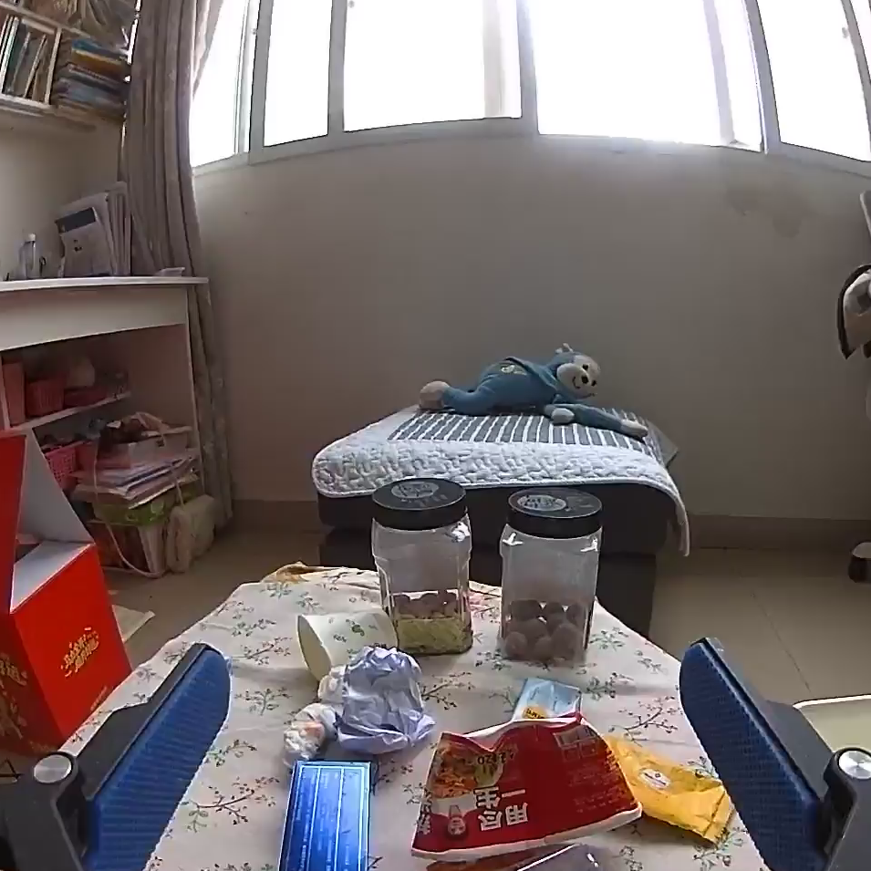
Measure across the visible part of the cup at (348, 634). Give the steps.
Actual size ≈ 9.1 cm
Opposite edges: (302, 650), (389, 621)
Size in the image = sqrt((389 - 302)^2 + (650 - 621)^2) = 92 px
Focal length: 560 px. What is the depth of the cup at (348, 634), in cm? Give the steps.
Depth = focal length * actual size / size in the image = 560 * 9.1 / 92 = 55.4 cm
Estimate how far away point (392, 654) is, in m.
0.441
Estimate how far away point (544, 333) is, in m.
1.337
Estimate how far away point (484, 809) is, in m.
0.315
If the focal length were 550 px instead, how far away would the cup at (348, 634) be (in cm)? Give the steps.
Depth = focal length * actual size / size in the image = 550 * 9.1 / 92 = 54.4 cm
